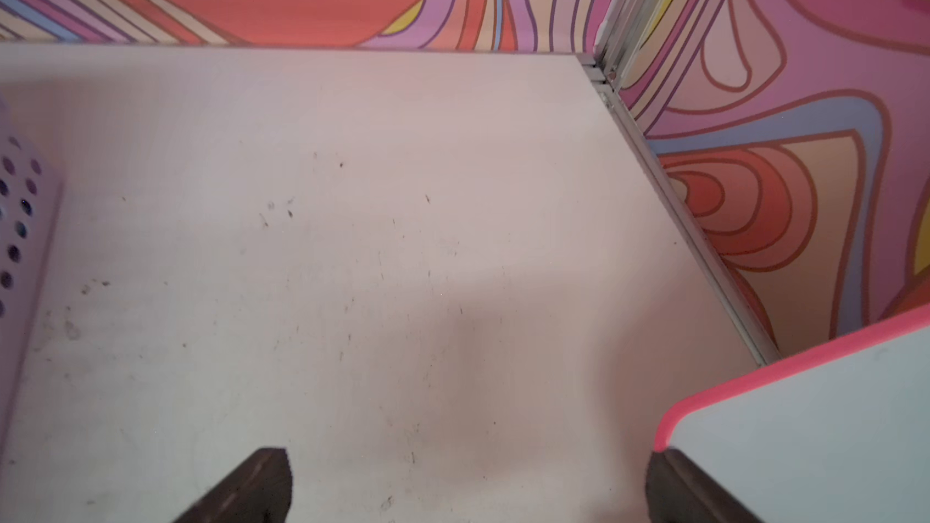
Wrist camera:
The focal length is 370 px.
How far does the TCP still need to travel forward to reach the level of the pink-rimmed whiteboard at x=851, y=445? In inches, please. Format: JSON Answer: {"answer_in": 0.8}
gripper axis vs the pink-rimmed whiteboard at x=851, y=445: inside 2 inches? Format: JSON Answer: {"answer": false}
